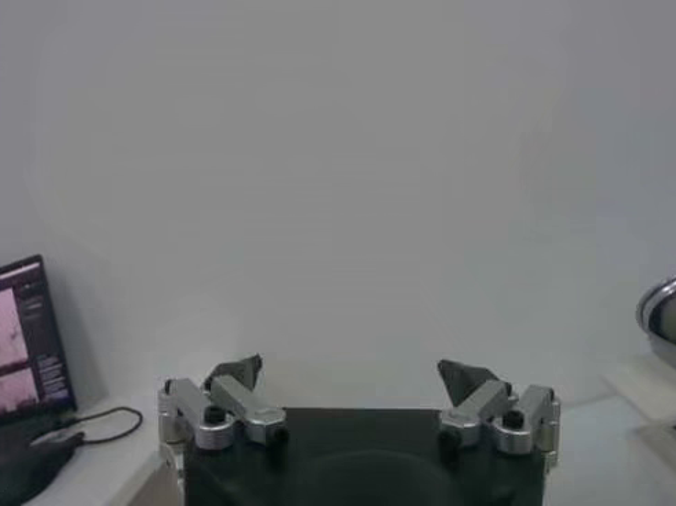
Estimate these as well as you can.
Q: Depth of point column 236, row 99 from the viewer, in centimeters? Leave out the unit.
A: 66.7
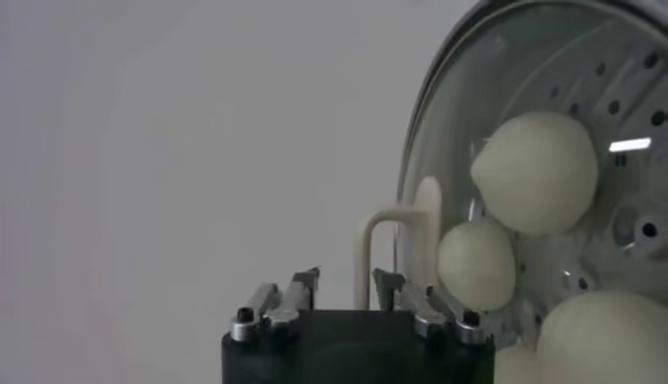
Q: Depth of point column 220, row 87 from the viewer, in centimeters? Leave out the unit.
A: 50.2
